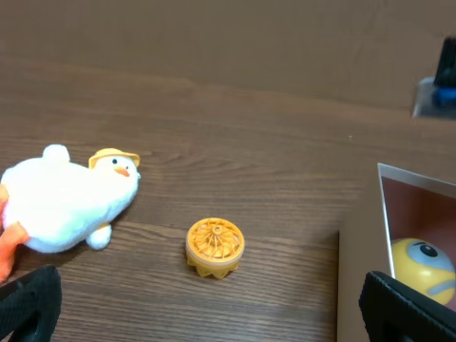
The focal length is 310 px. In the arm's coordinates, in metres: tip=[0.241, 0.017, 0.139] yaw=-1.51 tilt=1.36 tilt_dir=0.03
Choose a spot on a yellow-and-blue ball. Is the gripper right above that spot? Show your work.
Yellow-and-blue ball: at (424, 267)
Spot straight below the gripper: below the image
Gap right in the image ≈ 0.180 m
Gap up in the image ≈ 0.086 m
Image right, in the arm's axes = (cos(yaw), sin(yaw)) = (cos(-1.51), sin(-1.51)) = (0.061, -0.998)
Image up, in the arm's axes = (-sin(yaw), cos(yaw)) = (0.998, 0.061)
Move = gap right × image right + gap up × image up = 0.180 × (0.061, -0.998) + 0.086 × (0.998, 0.061) = (0.097, -0.174) m
New position = tip + move = (0.241, 0.017) + (0.097, -0.174) = (0.338, -0.157) m
Distance to move = √(0.097² + (-0.174)²) = 0.199 m
Lined up (within 0.02 m)? 0.199 ≥ 0.02, so no
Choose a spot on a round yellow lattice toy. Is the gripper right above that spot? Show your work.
Round yellow lattice toy: at (215, 237)
Spot straight below the gripper: below the image
Gap right in the image ≈ 0.020 m
Gap up in the image ≈ 0.125 m
Image right, in the arm's axes = (cos(yaw), sin(yaw)) = (cos(-1.51), sin(-1.51)) = (0.061, -0.998)
Image up, in the arm's axes = (-sin(yaw), cos(yaw)) = (0.998, 0.061)
Move = gap right × image right + gap up × image up = 0.020 × (0.061, -0.998) + 0.125 × (0.998, 0.061) = (0.126, -0.012) m
New position = tip + move = (0.241, 0.017) + (0.126, -0.012) = (0.367, 0.005) m
Distance to move = √(0.126² + (-0.012)²) = 0.127 m
Lined up (within 0.02 m)? 0.127 ≥ 0.02, so no
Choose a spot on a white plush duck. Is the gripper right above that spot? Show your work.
White plush duck: at (56, 200)
Spot straight below the gripper: below the image
Gap right in the image ≈ -0.108 m
Gap up in the image ≈ 0.117 m
Image right, in the arm's axes = (cos(yaw), sin(yaw)) = (cos(-1.51), sin(-1.51)) = (0.061, -0.998)
Image up, in the arm's axes = (-sin(yaw), cos(yaw)) = (0.998, 0.061)
Move = gap right × image right + gap up × image up = -0.108 × (0.061, -0.998) + 0.117 × (0.998, 0.061) = (0.110, 0.115) m
New position = tip + move = (0.241, 0.017) + (0.110, 0.115) = (0.351, 0.132) m
Distance to move = √(0.110² + 0.115²) = 0.159 m
Lined up (within 0.02 m)? 0.159 ≥ 0.02, so no
